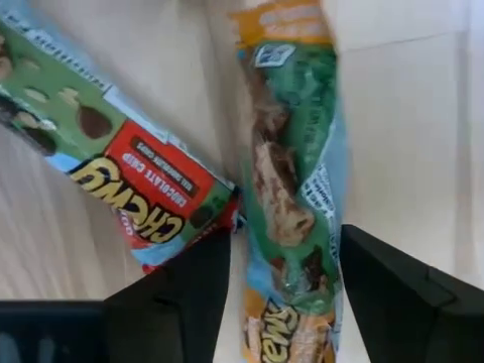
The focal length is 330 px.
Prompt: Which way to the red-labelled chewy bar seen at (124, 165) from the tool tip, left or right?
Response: left

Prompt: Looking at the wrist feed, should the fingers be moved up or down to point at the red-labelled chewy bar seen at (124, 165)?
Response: up

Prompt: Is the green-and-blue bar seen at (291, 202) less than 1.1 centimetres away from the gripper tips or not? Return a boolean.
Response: False

